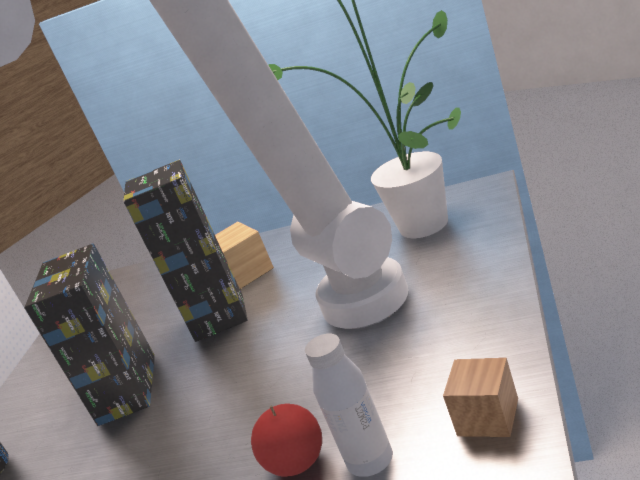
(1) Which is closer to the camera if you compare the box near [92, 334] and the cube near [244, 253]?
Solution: The box
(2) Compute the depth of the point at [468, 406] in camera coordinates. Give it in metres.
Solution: 0.654 m
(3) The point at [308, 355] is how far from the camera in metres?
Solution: 0.629 m
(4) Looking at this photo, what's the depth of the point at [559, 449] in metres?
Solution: 0.627 m
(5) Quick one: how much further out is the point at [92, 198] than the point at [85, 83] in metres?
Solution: 3.093 m
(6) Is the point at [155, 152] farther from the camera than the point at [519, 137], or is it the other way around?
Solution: The point at [519, 137]
